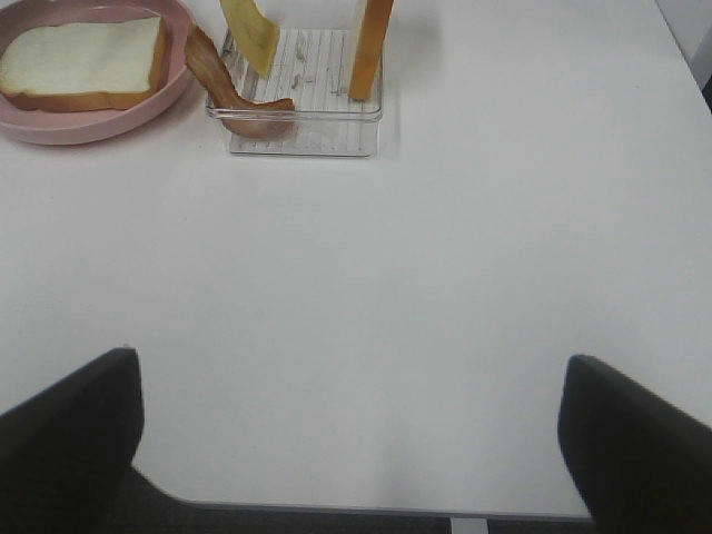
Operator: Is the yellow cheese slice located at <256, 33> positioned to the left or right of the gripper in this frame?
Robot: left
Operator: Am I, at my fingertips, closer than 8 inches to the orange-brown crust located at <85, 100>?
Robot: no
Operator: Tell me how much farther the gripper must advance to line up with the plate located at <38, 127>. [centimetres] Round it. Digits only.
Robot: 34
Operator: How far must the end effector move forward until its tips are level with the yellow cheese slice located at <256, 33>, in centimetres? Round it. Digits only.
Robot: 43
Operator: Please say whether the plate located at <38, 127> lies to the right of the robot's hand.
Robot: no
